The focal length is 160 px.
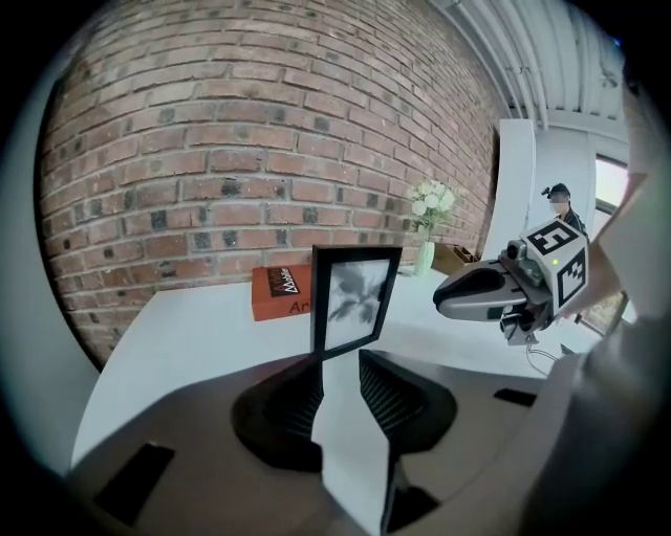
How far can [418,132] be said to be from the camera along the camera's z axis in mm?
429

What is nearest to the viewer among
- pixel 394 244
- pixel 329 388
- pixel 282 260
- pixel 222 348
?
pixel 329 388

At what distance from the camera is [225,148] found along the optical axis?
0.244m

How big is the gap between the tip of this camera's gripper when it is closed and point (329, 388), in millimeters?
102

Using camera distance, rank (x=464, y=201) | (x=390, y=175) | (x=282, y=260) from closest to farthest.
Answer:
(x=282, y=260)
(x=390, y=175)
(x=464, y=201)

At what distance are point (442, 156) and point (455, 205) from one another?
272 millimetres

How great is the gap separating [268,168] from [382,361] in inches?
15.84

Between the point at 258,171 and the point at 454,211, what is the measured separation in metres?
0.886

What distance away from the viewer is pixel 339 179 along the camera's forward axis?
0.387 meters

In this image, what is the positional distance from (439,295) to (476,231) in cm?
120.0

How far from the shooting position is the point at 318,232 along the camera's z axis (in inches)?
16.49

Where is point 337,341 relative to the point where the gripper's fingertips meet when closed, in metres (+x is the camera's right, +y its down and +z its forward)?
(-0.009, 0.041, 0.088)

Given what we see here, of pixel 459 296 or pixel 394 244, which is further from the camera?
pixel 394 244

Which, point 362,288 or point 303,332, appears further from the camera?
point 303,332

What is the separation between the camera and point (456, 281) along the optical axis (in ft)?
0.593

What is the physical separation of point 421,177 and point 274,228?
0.560 metres

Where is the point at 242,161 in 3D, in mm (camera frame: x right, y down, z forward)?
(-206, -236, 272)

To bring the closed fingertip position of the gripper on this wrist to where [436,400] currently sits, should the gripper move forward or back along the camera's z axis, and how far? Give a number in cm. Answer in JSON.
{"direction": "back", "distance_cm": 7.0}

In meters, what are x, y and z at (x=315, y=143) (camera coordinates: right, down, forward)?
(-0.056, -0.310, 0.323)

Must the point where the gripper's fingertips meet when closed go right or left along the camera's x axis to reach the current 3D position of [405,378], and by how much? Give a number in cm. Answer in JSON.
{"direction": "right", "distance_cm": 2.2}

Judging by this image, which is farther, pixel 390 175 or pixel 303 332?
pixel 390 175

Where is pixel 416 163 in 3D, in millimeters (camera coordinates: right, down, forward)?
(287, -391, 479)

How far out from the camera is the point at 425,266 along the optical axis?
0.512 meters

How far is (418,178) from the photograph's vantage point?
0.507 metres

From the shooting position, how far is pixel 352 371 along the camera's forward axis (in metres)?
0.187

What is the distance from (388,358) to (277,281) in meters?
0.283

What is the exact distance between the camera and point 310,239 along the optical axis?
41.6 centimetres
